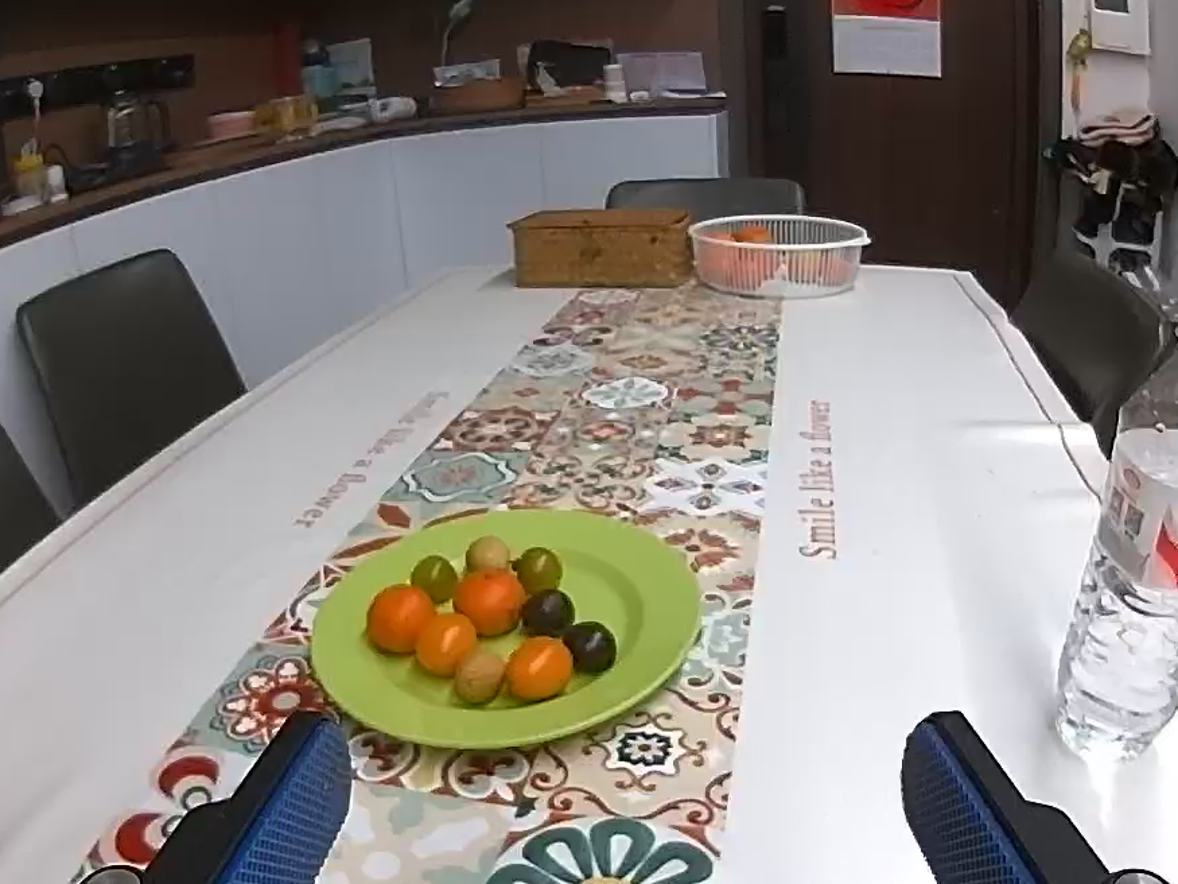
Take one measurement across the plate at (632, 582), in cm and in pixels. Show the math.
Physical size: about 21.6 cm
Edge pixels: (312, 637), (699, 622)
Apparent size = sqrt((699 - 312)^2 + (637 - 622)^2) = 387 px
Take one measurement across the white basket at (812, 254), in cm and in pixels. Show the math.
Physical size: about 23.1 cm
Edge pixels: (695, 256), (859, 256)
Apparent size = 859 - 695 = 164 px
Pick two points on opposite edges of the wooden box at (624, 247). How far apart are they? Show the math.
Physical size: about 25.9 cm
Edge pixels: (514, 247), (689, 247)
Apparent size = 689 - 514 = 175 px
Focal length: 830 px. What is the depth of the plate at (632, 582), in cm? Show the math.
Distance = focal length * physical size / apparent size = 830 * 21.6 / 387 = 46.3 cm
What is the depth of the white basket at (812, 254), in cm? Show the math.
Distance = focal length * physical size / apparent size = 830 * 23.1 / 164 = 116.9 cm
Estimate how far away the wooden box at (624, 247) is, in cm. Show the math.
Distance = focal length * physical size / apparent size = 830 * 25.9 / 175 = 122.8 cm
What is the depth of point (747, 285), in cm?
111.9
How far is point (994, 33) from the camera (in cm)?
204.2
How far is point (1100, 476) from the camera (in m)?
0.59
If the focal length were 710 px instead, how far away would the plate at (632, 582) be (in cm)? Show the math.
Distance = focal length * physical size / apparent size = 710 * 21.6 / 387 = 39.6 cm
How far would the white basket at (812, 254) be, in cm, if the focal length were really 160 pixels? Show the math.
Distance = focal length * physical size / apparent size = 160 * 23.1 / 164 = 22.5 cm
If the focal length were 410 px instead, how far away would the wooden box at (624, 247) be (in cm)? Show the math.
Distance = focal length * physical size / apparent size = 410 * 25.9 / 175 = 60.7 cm
